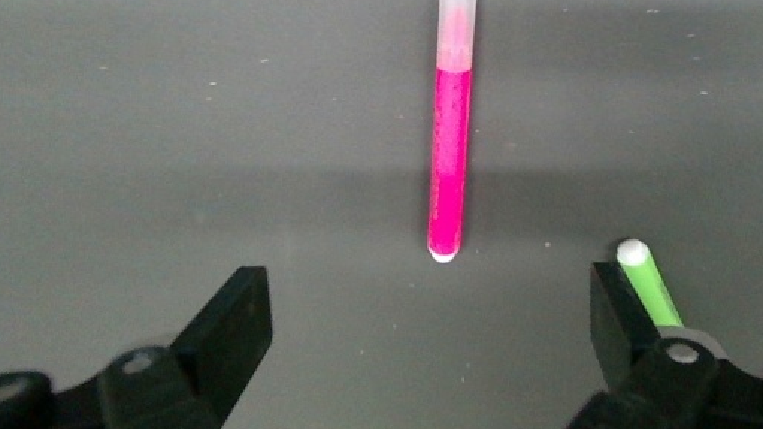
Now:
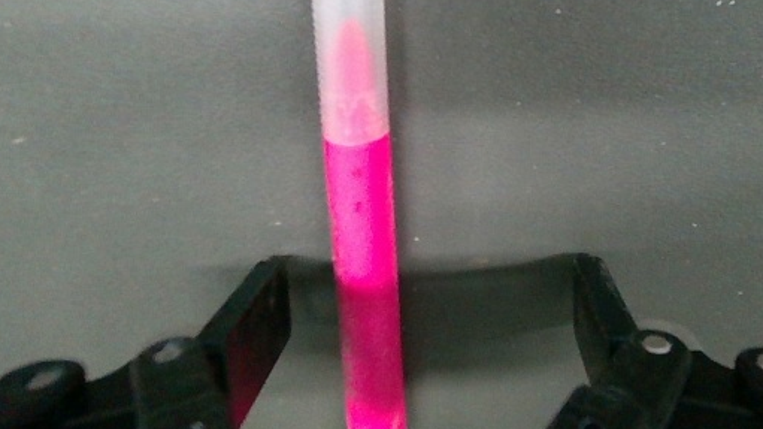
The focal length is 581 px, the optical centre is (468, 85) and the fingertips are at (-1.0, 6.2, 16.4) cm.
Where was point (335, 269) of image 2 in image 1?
[434, 148]
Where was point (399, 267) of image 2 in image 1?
[467, 161]
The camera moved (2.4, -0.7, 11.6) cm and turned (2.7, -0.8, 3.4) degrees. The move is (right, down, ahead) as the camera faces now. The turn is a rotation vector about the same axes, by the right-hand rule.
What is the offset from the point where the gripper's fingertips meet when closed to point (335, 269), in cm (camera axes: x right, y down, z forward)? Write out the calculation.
In image 1: (434, 148)
Lens distortion: small
With the camera's turn undone = (434, 148) rotated by (-2.7, 0.8, -3.4) degrees = (447, 177)
Disparity in x = 447 - 335 = 112 px
Pixels from centre = 447 - 468 = -21 px
Depth = (focal length · move right - pixels from centre · move ahead) / disparity = (581 · 2.4 - (-21) · 11.6) / 112 = (1394.4 - (-243.6)) / 112 = 1638 / 112 = 14.6 cm
Right of the camera = (x - centre x) · depth / focal length = (335 - 468) · 14.6 / 581 = -3.3 cm
Down from the camera = (y - centre y) · depth / focal length = (269 - 85) · 14.6 / 581 = 4.6 cm
Offset = (right, down, depth) - fingertips = (-3.3, 4.6, 14.6) - (-1.0, 6.2, 16.4) = (-2.3, -1.6, -1.8) cm
Between the fingers? maybe
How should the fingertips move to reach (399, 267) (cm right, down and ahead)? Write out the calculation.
In image 1: (467, 161)
Lens distortion: small
With the camera's turn undone = (467, 161) rotated by (-2.7, 0.8, -3.4) degrees = (480, 189)
Disparity in x = 480 - 399 = 81 px
Pixels from centre = 480 - 468 = 12 px
Depth = (focal length · move right - pixels from centre · move ahead) / disparity = (581 · 2.4 - 12 · 11.6) / 81 = (1394.4 - 139.2) / 81 = 1255.2 / 81 = 15.5 cm
Right of the camera = (x - centre x) · depth / focal length = (399 - 468) · 15.5 / 581 = -1.8 cm
Down from the camera = (y - centre y) · depth / focal length = (267 - 85) · 15.5 / 581 = 4.9 cm
Offset = (right, down, depth) - fingertips = (-1.8, 4.9, 15.5) - (-1.0, 6.2, 16.4) = (-0.8, -1.3, -0.9) cm
Between the fingers? maybe
